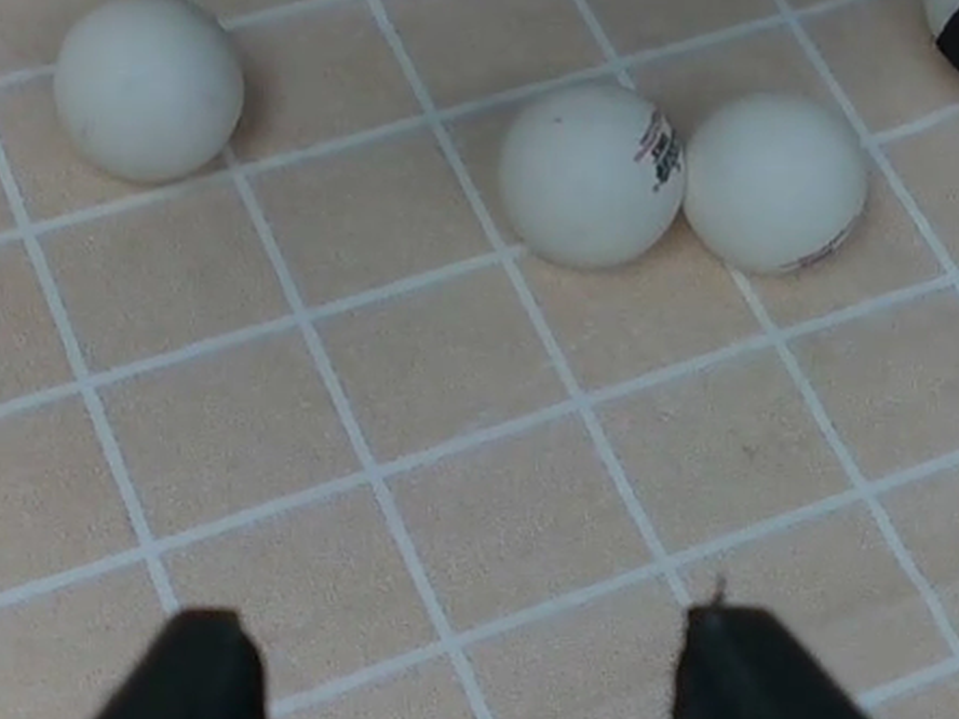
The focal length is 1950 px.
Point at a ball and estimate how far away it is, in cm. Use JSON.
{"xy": [152, 68], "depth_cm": 39.9}
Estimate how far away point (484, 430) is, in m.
0.406
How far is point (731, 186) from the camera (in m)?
0.409
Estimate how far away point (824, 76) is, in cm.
46.8
